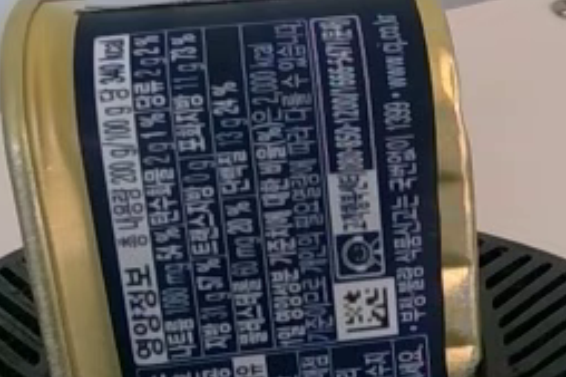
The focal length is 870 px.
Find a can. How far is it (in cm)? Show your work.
Location: (275, 331)
Edges: (51, 362), (478, 295)
Span in the image = sqrt((478 - 51)**2 + (362 - 295)**2) = 432 px
Real span ~ 4.7 cm
Depth = focal length * real span / span in the image = 870 * 4.7 / 432 = 9.5 cm
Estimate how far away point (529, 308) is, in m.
0.11
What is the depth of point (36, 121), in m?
0.09
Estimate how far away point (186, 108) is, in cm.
8.9
